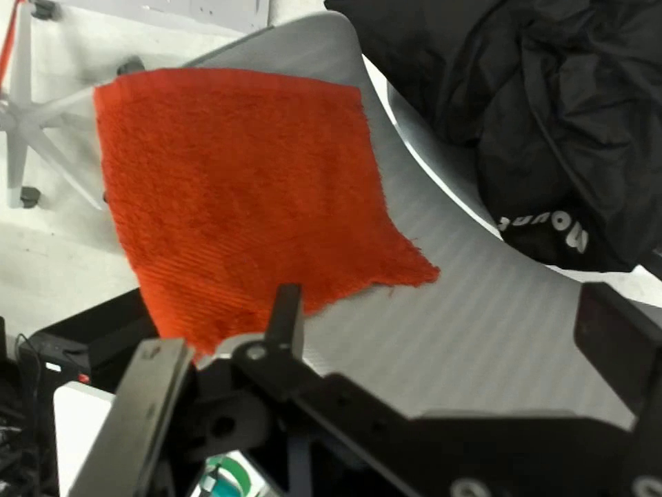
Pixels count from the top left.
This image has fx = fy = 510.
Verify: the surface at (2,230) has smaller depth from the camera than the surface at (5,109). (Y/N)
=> N
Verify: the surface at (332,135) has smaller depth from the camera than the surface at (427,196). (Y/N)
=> Y
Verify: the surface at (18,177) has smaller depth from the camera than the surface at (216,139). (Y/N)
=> N
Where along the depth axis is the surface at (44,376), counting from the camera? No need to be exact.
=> 46 in
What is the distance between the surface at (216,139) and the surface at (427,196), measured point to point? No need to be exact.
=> 10 in
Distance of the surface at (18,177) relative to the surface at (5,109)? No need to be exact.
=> 9 in
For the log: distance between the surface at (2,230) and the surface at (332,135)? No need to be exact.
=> 71 in
